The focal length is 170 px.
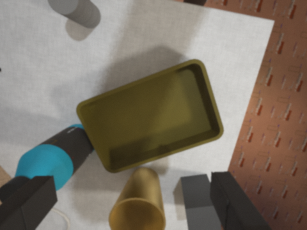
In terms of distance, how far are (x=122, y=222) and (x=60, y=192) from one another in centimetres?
15.7

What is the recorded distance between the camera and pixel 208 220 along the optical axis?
9.94 inches

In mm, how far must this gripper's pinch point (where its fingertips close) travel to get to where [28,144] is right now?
305

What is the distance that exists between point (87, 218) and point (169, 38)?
37.5 centimetres

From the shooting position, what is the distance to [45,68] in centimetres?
28.8

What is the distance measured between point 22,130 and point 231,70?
1.208 ft

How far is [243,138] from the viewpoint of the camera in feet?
3.266

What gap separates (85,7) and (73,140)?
0.174 m

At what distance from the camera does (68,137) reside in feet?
0.837

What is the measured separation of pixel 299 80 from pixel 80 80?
1091 mm

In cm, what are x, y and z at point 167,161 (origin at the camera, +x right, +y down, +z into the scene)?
(2.7, 8.4, 31.7)

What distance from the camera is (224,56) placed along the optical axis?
26.4cm

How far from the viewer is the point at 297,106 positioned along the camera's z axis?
0.928m

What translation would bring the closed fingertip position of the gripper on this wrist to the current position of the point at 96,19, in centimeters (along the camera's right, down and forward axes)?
(-6.8, -17.9, 14.6)

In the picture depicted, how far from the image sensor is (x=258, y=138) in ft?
3.246

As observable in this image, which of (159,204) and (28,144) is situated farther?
(28,144)

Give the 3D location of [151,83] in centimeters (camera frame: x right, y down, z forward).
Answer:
(-0.1, -5.1, 28.0)

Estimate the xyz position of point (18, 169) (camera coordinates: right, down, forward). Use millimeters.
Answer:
(-149, 60, 201)

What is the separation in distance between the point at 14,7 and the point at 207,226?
43.0 cm

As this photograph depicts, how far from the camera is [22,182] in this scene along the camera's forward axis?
7.16 inches

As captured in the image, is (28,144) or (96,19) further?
(28,144)

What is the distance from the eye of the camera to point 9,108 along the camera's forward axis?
0.310m

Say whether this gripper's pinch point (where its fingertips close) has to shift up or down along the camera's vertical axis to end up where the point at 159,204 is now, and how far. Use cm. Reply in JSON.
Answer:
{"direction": "down", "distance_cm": 7.9}
